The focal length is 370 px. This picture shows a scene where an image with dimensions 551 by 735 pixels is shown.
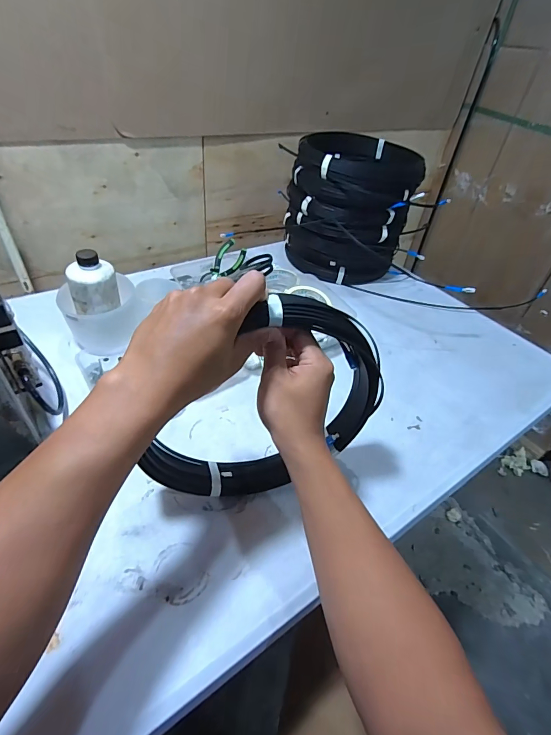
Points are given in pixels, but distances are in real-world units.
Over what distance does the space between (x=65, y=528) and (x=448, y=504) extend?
1340mm

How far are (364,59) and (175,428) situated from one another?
39.96 inches

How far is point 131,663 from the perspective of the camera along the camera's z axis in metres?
0.34

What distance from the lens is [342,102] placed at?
3.239 ft

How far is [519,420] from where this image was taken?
0.61 metres

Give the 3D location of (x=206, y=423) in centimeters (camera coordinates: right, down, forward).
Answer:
(-10.8, 8.6, 56.7)

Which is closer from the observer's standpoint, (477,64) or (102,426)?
(102,426)

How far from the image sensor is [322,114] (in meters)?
1.00

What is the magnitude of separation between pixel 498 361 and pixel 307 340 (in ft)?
1.79

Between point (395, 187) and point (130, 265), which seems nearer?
point (395, 187)

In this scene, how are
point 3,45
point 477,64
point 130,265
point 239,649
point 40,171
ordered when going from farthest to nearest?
point 477,64 → point 130,265 → point 40,171 → point 3,45 → point 239,649

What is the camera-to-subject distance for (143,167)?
83.8 cm

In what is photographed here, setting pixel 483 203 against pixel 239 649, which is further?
pixel 483 203

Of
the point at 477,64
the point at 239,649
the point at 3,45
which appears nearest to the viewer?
the point at 239,649

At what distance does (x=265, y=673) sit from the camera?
2.951 ft

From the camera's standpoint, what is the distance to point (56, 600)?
0.23m

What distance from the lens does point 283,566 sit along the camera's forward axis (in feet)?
1.37

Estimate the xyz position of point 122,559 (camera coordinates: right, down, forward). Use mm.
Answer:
(-171, 215, 409)

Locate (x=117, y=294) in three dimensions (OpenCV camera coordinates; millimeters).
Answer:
(-267, -123, 618)

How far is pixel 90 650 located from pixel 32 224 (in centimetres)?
78.8

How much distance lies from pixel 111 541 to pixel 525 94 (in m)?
1.52

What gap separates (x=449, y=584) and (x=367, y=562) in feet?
3.34

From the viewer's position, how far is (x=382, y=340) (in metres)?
0.73
